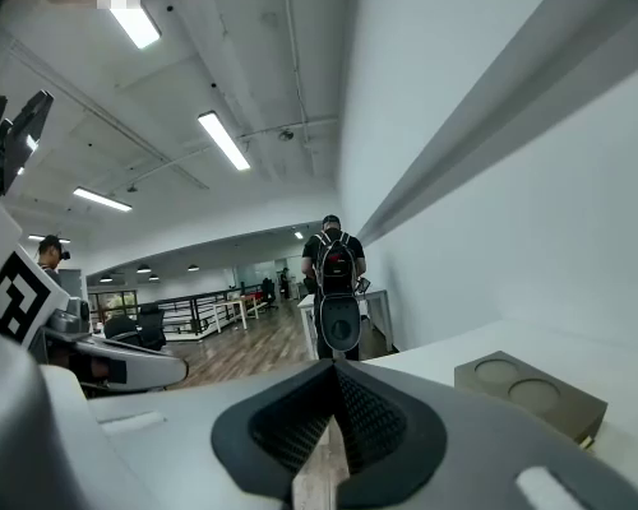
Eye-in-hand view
<question>Could you estimate how far the spot at column 221, row 333 is from the camera? Report lengths in m. Answer in a sentence.</question>
<answer>Looking through the camera, the spot at column 221, row 333 is about 4.28 meters away.</answer>
<question>Depth of the spot at column 371, row 115 from the viewer? Report lengths in m. Answer in a sentence.</question>
<answer>In camera coordinates, the spot at column 371, row 115 has a depth of 1.28 meters.</answer>
<question>If you stretched a string from the spot at column 363, row 226 straight to the spot at column 371, row 115, how long would it be? Report lengths in m. Answer in a sentence.</question>
<answer>The distance separating the spot at column 363, row 226 and the spot at column 371, row 115 is roughly 1.19 meters.</answer>
<question>Which is at a greater distance from the camera, the spot at column 267, row 369 or the spot at column 499, row 256? Answer in a sentence.</question>
<answer>Of the spot at column 267, row 369 and the spot at column 499, row 256, the one sitting further away is the spot at column 267, row 369.</answer>
